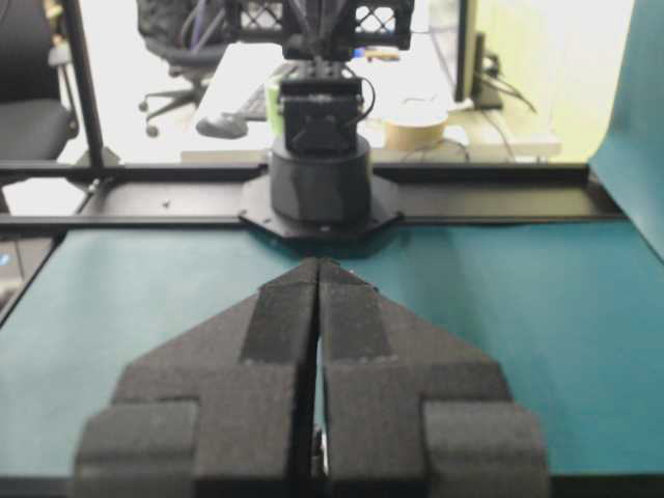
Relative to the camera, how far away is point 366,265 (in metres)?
0.618

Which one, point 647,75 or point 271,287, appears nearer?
point 271,287

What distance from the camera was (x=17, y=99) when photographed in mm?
1996

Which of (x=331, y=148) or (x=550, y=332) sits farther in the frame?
(x=331, y=148)

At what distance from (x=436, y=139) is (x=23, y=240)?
556 millimetres

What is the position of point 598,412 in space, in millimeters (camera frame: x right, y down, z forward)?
(179, 102, 447)

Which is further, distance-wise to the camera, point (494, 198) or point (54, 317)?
point (494, 198)

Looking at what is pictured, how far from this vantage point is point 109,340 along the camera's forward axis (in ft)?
1.713

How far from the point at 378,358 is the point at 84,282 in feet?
1.813

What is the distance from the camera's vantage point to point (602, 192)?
776 millimetres

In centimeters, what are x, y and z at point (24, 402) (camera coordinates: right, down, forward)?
(-20.7, 9.8, 46.0)

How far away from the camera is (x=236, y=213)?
727 mm

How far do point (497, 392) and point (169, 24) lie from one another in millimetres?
3053

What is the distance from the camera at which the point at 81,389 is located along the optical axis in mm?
472

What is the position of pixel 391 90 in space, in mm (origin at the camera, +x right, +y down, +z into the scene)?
(109, -288, 1152)

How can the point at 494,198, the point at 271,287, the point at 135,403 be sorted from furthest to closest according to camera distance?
the point at 494,198 > the point at 271,287 > the point at 135,403

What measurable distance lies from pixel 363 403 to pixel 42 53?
2.182 metres

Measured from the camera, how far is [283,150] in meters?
0.647

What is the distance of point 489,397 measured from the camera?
0.081 m

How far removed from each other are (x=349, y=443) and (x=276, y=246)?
588 mm

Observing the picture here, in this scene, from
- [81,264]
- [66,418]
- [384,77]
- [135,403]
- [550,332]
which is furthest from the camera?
[384,77]

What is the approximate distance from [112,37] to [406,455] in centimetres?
345.6

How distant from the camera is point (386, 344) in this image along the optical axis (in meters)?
0.098
